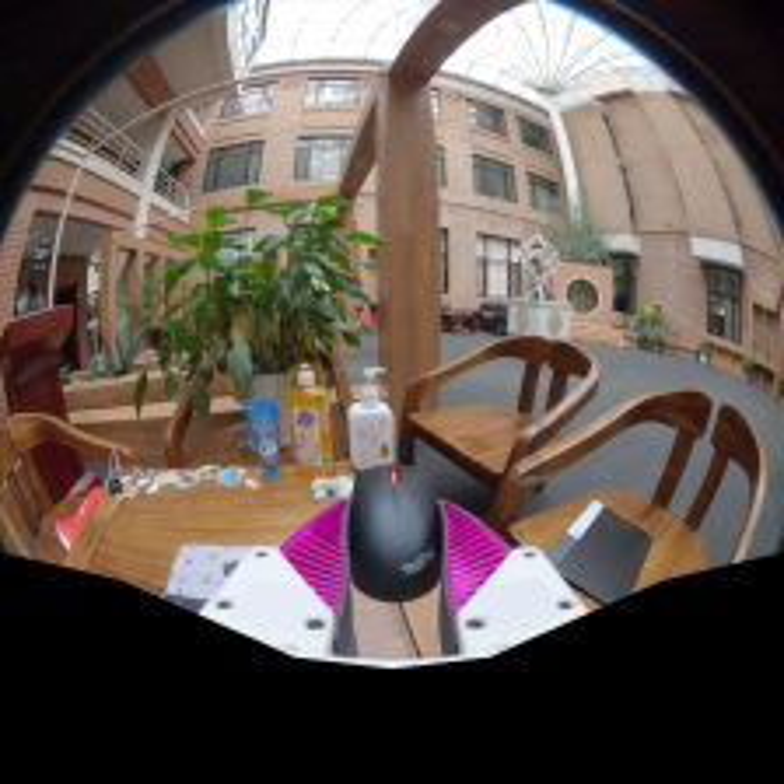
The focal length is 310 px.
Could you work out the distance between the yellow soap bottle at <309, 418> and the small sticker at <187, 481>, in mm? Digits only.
316
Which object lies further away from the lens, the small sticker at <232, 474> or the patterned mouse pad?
small sticker
